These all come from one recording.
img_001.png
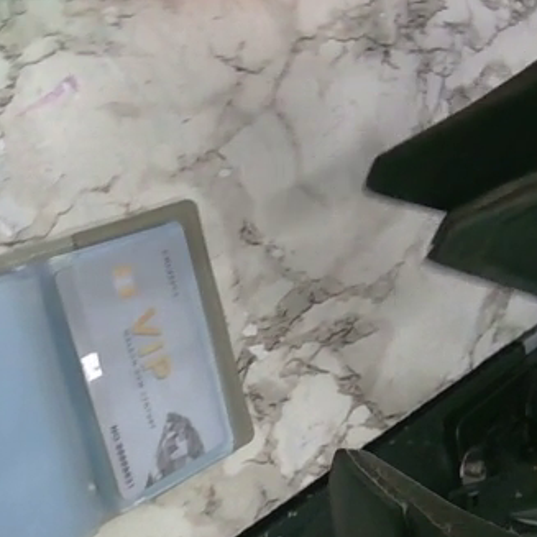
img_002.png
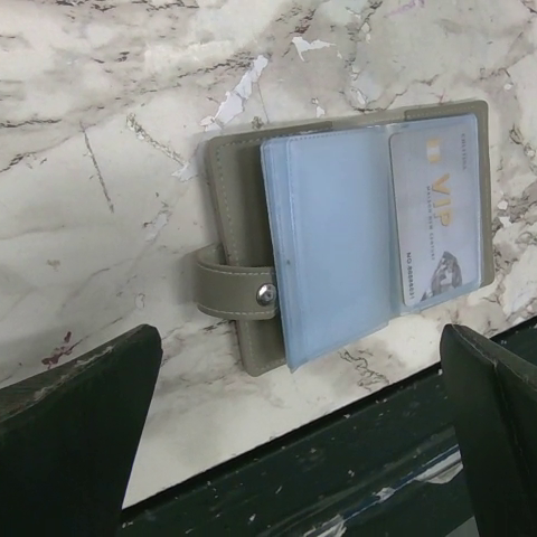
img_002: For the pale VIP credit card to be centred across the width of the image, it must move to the left.
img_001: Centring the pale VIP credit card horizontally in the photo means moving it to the right.
